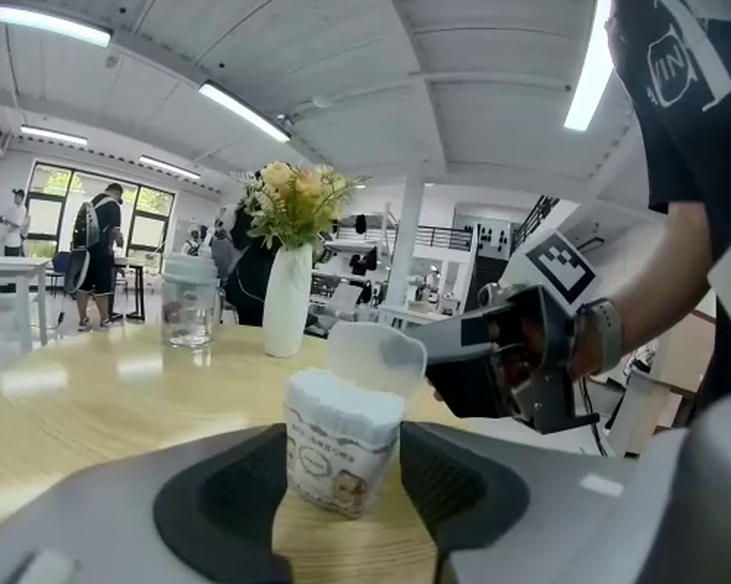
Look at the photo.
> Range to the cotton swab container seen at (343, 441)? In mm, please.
93 mm.
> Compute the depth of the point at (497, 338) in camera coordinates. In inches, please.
5.7 in.
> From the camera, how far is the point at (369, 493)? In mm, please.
92 mm.
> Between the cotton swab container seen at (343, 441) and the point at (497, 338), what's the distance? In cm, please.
12.4 cm.
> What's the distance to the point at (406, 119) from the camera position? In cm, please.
235.2 cm.
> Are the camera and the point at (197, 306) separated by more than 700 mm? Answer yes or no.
No.
